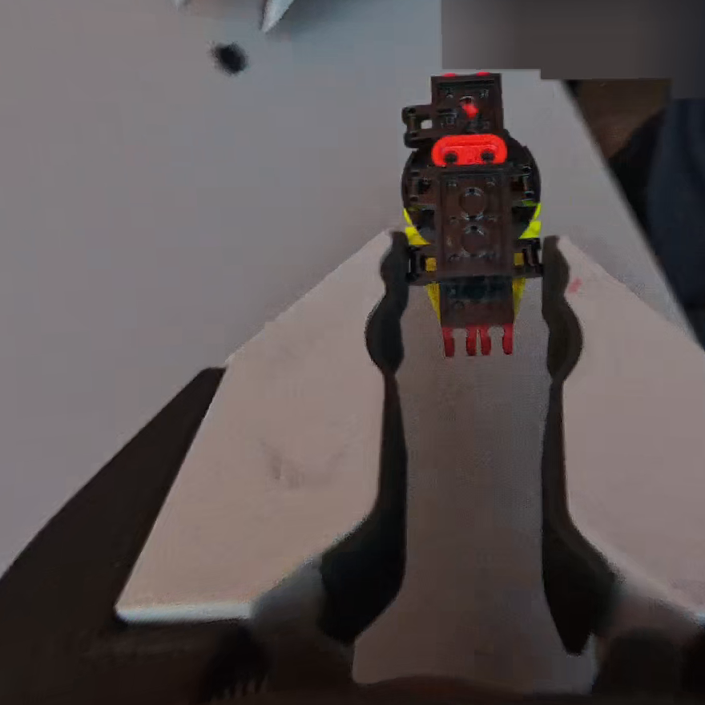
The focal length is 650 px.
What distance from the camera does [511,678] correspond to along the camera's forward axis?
6.21 inches

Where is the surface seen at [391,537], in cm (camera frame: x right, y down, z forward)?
(0.6, 2.2, 7.9)

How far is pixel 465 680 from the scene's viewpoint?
15.7cm

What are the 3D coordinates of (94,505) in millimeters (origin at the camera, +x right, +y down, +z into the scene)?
(-28, 17, 82)

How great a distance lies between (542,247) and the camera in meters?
0.13

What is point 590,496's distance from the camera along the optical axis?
0.237 ft

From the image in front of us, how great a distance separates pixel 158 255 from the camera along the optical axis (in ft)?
0.69

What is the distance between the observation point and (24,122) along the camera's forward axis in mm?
232

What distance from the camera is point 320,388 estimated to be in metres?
0.09

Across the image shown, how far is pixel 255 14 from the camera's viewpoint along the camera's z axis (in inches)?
11.01

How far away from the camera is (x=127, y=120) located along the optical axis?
0.781 ft
